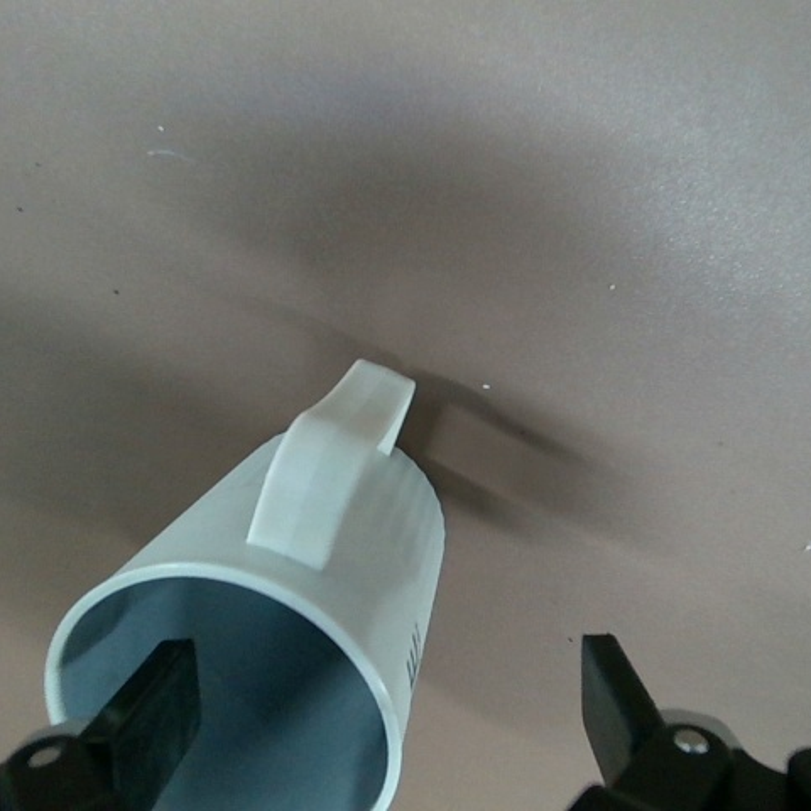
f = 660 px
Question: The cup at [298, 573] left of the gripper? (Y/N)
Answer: Y.

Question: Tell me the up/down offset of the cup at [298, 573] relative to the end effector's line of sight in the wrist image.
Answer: Up 2.7 centimetres.

